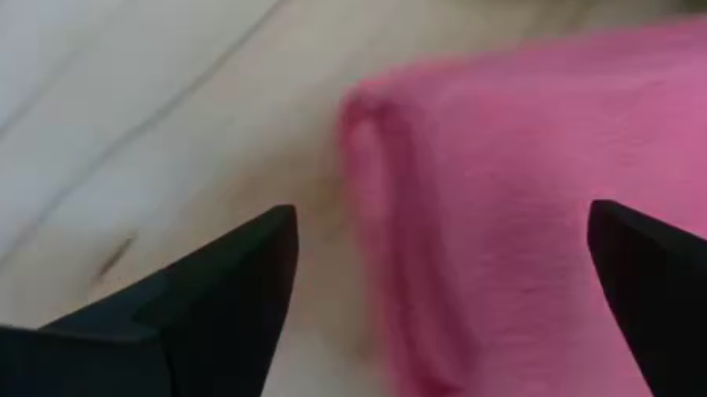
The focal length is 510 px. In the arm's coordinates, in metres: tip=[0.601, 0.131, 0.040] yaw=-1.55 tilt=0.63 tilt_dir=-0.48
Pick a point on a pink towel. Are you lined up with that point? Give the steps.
Pink towel: at (652, 118)
Where the gripper would land, going straight down: (432, 226)
Offset right in the image ≈ 0.060 m
Offset up in the image ≈ 0.028 m
Image right, in the arm's axes = (cos(yaw), sin(yaw)) = (cos(-1.55), sin(-1.55)) = (0.021, -1.000)
Image up, in the arm's axes = (-sin(yaw), cos(yaw)) = (1.000, 0.021)
Move = offset right × image right + offset up × image up = 0.060 × (0.021, -1.000) + 0.028 × (1.000, 0.021) = (0.029, -0.059) m
Target = tip + move = (0.601, 0.131) + (0.029, -0.059) = (0.630, 0.072) m
Distance to move = √(0.029² + (-0.059)²) = 0.066 m
Lined up (within 0.02 m)? 0.066 ≥ 0.02, so no
